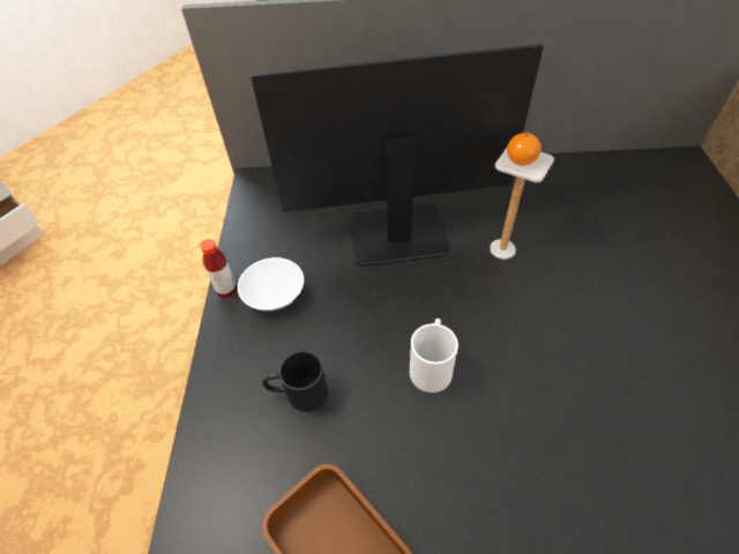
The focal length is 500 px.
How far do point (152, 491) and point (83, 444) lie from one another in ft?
1.08

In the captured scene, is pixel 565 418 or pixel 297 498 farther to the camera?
pixel 565 418

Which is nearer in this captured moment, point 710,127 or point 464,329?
point 464,329

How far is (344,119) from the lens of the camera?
0.92 meters

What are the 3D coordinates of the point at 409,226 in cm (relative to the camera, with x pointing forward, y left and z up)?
(112.5, -9.0, 11.4)

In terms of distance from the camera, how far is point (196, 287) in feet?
7.07

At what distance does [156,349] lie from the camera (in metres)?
1.96

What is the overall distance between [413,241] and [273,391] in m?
0.47

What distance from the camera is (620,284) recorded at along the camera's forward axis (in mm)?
1069

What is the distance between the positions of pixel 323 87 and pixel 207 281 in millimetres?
1496

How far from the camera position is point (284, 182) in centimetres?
101.5

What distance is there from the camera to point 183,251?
2295 mm

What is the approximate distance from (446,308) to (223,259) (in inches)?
18.66

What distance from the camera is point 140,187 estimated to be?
259.5 cm

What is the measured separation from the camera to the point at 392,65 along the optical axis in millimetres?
852

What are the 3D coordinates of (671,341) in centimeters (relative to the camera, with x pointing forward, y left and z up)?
(97.7, -59.5, -12.6)
